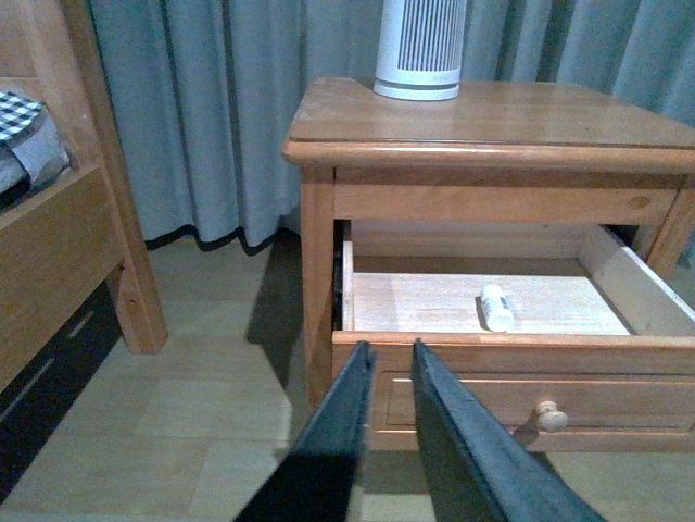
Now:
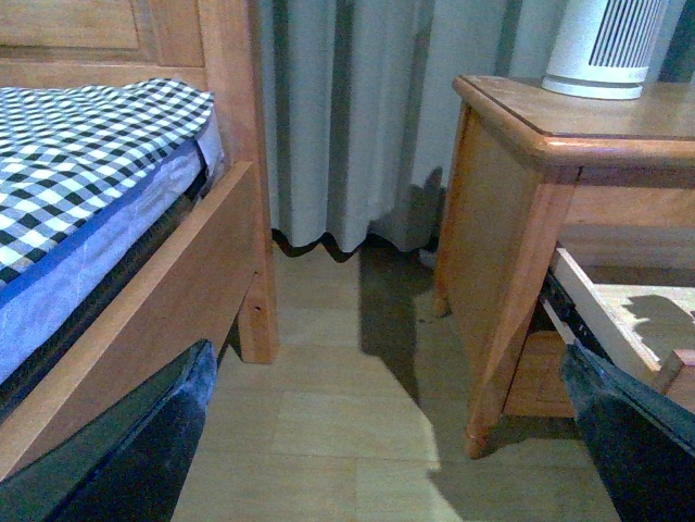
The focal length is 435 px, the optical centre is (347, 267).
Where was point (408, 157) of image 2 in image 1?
hidden
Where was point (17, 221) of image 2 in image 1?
out of view
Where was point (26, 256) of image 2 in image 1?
out of view
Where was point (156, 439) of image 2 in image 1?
on the gripper
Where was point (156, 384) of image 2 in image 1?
on the gripper
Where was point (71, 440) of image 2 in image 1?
on the gripper
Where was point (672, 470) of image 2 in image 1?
on the gripper
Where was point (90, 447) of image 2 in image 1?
on the gripper
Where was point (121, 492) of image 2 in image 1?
on the gripper
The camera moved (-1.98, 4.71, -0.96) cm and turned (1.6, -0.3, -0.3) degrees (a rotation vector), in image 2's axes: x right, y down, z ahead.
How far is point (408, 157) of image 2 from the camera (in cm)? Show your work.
Match in image 1: hidden, so can't triangulate
Depth by eye ≈ 98.0 cm
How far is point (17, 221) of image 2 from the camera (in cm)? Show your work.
Match in image 1: out of view, so can't triangulate
Depth by eye ≈ 23.8 cm
